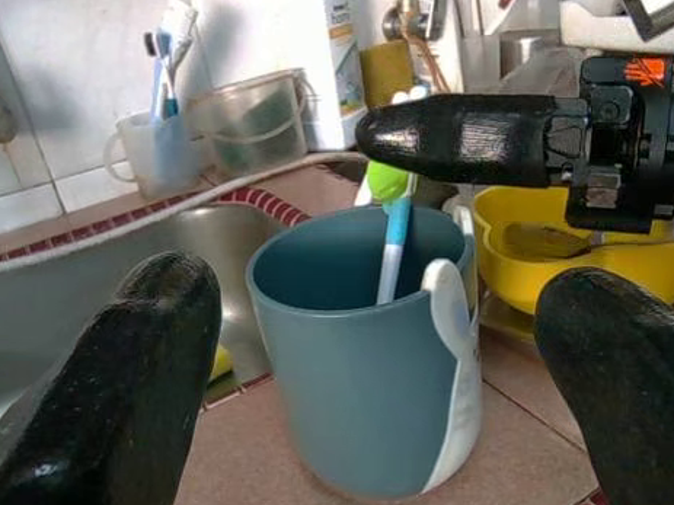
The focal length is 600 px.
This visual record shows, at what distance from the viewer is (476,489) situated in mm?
222

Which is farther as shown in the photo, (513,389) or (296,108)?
(296,108)

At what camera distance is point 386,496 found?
0.218 m

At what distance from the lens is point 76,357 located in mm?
68

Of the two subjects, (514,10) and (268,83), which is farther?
(514,10)

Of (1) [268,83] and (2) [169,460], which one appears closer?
(2) [169,460]

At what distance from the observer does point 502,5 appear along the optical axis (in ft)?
2.471

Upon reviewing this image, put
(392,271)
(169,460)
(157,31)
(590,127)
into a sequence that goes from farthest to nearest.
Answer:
(157,31)
(392,271)
(590,127)
(169,460)

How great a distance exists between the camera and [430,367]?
0.193 metres

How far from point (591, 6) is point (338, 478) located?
781 millimetres

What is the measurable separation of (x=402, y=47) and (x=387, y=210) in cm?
54.0

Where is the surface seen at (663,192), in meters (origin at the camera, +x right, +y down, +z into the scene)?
(0.103, -0.019, 0.184)

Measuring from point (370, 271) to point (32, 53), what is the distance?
0.476 metres

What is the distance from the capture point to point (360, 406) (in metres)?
0.196

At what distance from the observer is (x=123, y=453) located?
62 mm

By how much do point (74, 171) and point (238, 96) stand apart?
7.71 inches

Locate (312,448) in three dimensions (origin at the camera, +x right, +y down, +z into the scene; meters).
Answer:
(-0.009, 0.072, 0.215)

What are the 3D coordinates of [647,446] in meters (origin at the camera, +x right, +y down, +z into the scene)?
(0.038, 0.024, 0.072)

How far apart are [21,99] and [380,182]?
0.472 metres

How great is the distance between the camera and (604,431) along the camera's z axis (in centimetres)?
8.2

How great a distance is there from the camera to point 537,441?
237 mm

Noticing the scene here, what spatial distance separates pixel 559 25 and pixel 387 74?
25.7 cm

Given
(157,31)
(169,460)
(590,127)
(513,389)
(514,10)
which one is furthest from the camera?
(514,10)
